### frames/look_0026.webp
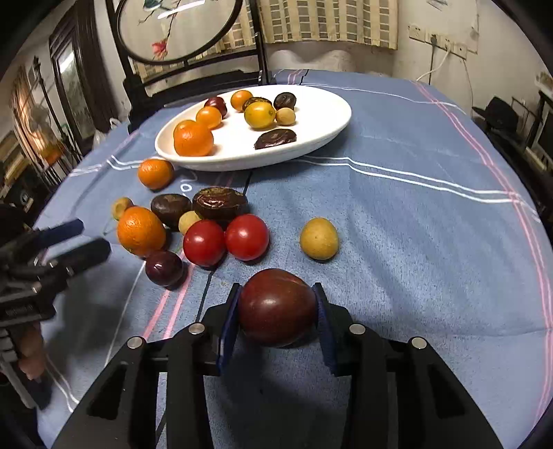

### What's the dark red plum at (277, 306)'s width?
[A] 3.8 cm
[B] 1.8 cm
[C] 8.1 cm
[A] 3.8 cm

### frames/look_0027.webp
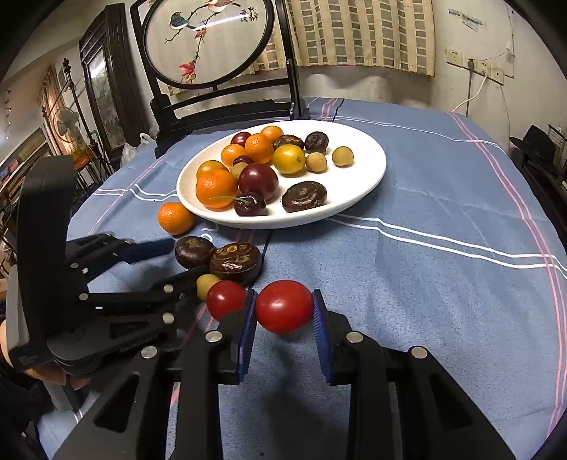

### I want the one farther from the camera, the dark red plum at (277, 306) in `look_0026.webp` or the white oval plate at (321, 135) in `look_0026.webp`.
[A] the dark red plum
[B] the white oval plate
[B] the white oval plate

